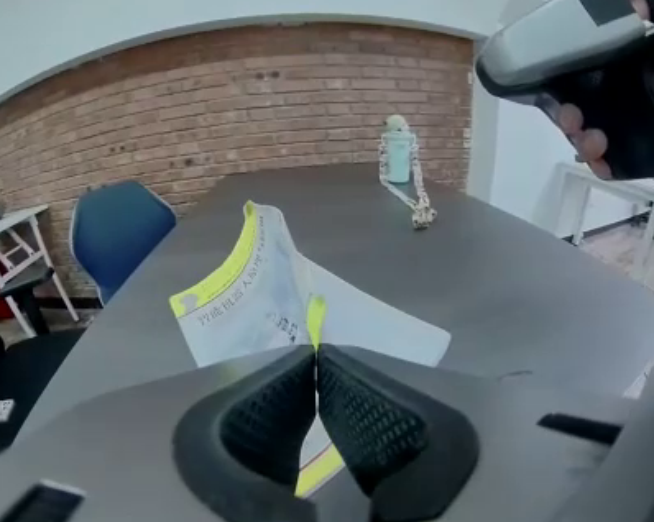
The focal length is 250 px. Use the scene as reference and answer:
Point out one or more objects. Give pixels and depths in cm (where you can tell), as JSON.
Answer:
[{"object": "book", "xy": [359, 322]}, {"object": "blue chair", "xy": [120, 238], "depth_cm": 89.2}, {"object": "dark grey table", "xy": [546, 301]}, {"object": "pale bottle", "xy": [400, 148], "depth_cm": 78.5}]

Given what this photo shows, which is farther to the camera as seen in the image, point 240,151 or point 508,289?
point 240,151

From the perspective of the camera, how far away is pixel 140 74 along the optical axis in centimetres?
84.1

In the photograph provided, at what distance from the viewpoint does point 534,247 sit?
0.402 m

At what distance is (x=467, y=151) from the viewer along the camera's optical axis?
1360 millimetres

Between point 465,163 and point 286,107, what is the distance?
45.25 inches

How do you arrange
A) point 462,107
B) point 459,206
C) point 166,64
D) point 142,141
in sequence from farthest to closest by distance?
point 462,107 → point 142,141 → point 166,64 → point 459,206

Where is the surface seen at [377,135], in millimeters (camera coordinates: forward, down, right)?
(1227, -674, 279)

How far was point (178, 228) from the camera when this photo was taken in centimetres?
57.0

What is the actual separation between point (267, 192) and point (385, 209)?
0.424m

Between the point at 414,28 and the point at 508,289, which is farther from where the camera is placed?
the point at 414,28

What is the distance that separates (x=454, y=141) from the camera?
51.77 inches

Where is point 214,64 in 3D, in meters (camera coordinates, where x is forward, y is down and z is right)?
(0.904, -0.932, -0.545)

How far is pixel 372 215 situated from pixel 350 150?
820mm

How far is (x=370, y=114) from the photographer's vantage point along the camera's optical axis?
1161 millimetres

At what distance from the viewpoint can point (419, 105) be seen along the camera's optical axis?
1.177 m

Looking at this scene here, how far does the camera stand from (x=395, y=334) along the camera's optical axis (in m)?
0.250

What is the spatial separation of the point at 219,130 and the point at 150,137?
0.384m
